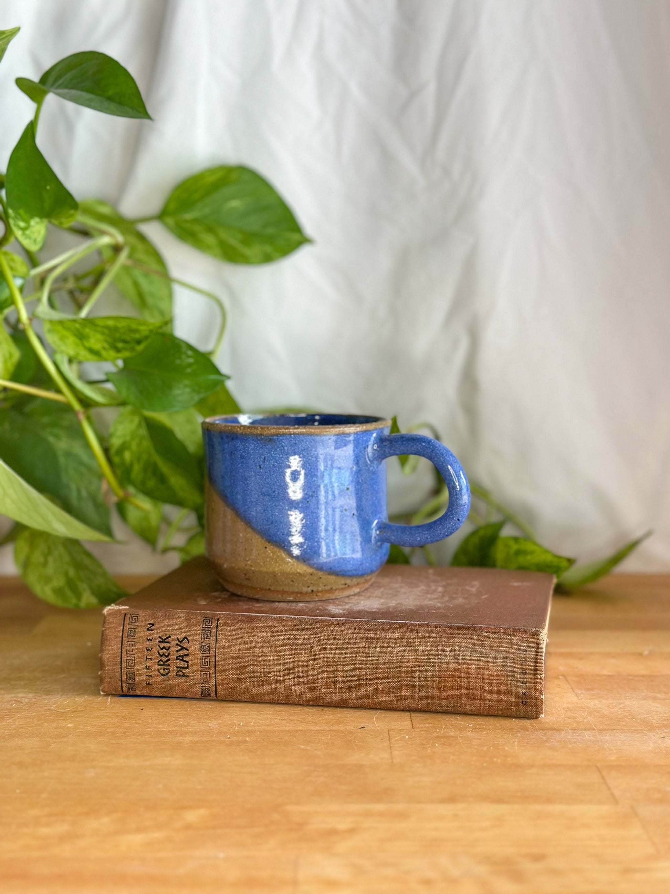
The ceramic mug at (312, 502) — how long is it in m?
Around 0.125 m.
Let's figure out how wide the green leaf at (231, 216) is. In m, please.
Around 0.056 m.
Give the true size of the brown cloth book cover at (339, 643) along its longest axis. In m, please.
Around 0.200 m.
Can you tell how far the ceramic mug at (312, 502) is from the camera in m?
Around 0.583 m.
